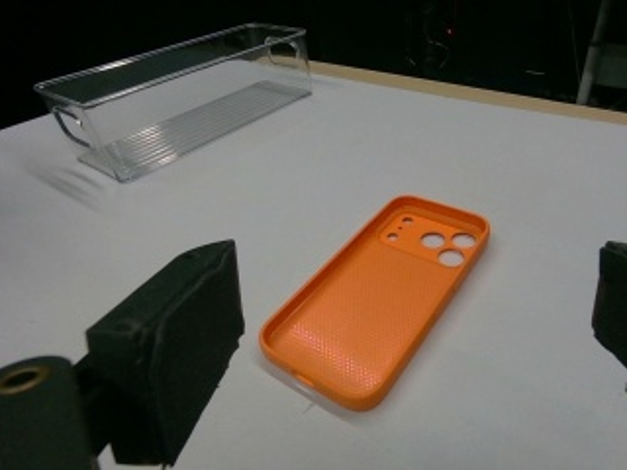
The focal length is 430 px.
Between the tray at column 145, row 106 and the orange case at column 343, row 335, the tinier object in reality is the orange case.
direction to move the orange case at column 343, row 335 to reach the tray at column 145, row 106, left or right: left
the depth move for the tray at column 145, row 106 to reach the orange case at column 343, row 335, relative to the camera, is closer
